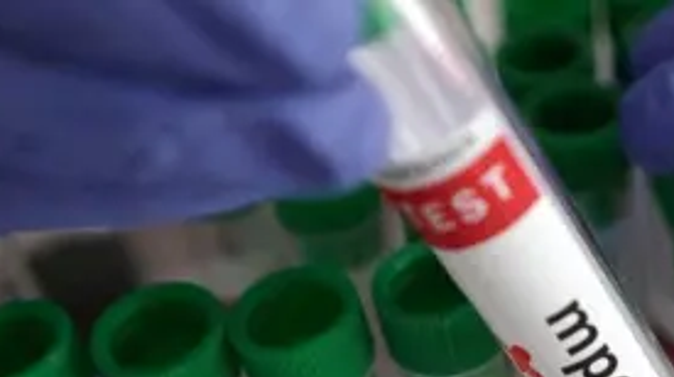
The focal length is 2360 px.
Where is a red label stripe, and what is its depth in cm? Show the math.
Position in the image: (471, 199)
Opposite edges: (410, 221), (530, 177)
Size in pixels = sqrt((530 - 410)^2 + (221 - 177)^2) = 128 px
True size: about 1.4 cm
Depth = focal length * true size / size in pixels = 2360 * 1.4 / 128 = 25.8 cm
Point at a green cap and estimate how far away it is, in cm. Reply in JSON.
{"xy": [437, 334], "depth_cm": 29.3}
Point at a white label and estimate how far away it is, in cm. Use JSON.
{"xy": [586, 361], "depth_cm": 27.7}
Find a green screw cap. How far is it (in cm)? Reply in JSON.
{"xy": [165, 356], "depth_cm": 29.7}
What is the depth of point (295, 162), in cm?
24.2
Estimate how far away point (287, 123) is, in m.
0.24
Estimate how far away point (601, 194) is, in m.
0.32
